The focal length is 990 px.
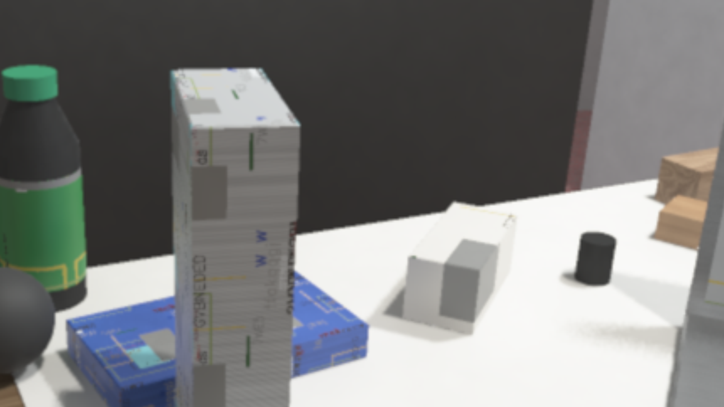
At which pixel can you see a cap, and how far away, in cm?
(595, 258), 66.4 cm

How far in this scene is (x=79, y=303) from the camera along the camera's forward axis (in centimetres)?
60.1

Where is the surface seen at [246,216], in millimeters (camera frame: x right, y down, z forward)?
(-44, 5, 374)

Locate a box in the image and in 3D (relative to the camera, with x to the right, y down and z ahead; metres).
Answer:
(233, 288), at (-0.050, 0.033, 0.383)

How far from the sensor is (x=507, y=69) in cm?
120.5

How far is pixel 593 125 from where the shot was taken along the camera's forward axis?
276.9 cm

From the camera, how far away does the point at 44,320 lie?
50.9 centimetres

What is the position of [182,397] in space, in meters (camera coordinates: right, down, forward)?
(-0.083, 0.090, 0.451)

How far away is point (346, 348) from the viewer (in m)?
0.552

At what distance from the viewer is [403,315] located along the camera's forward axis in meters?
0.609

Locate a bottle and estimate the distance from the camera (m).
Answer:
(39, 187), 0.557 m

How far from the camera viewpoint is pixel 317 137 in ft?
3.566

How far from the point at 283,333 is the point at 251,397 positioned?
3.1 centimetres

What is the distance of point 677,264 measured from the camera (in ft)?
2.340
